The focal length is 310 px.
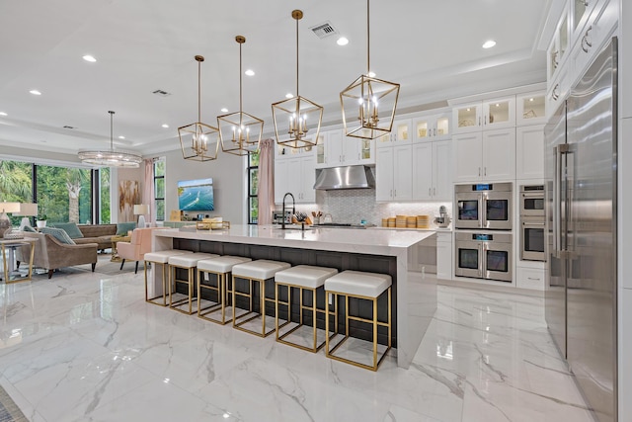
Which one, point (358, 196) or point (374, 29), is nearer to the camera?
point (374, 29)

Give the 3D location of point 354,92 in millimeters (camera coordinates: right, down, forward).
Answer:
(688, -2145, 5668)

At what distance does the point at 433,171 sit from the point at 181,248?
13.2ft

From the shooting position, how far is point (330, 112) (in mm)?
6293

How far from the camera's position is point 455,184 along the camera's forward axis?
187 inches

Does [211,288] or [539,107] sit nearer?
[211,288]

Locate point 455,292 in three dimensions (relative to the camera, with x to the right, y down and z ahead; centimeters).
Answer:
(201, 116, 450)

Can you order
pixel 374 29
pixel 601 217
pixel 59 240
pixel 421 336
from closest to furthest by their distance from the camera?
1. pixel 601 217
2. pixel 421 336
3. pixel 374 29
4. pixel 59 240

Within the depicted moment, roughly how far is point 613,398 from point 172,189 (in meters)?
9.68

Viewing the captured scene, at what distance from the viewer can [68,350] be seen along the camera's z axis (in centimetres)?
267

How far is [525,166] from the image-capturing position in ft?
14.0

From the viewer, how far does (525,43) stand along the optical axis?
377 centimetres

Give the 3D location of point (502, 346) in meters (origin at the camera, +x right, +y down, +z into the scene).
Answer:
(1.65, 1.20, 2.78)

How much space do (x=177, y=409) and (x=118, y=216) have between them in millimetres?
9789

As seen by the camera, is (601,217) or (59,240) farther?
(59,240)

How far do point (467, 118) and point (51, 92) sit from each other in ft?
22.5

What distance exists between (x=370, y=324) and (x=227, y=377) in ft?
4.30

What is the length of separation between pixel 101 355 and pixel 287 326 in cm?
160

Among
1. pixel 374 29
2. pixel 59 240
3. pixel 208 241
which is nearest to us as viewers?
pixel 374 29

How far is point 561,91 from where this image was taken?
2631 millimetres

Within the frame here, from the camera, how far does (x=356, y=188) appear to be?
5.78 metres

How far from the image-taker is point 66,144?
879 cm

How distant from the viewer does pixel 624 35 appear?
1451 mm
